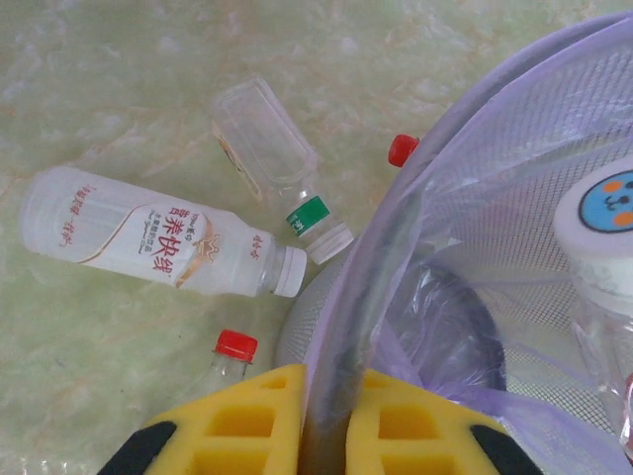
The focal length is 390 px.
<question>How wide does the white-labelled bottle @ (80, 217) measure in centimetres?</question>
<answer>6.5</answer>
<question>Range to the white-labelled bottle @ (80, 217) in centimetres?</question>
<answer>26.4</answer>
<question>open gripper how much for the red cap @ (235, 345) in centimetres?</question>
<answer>1.8</answer>
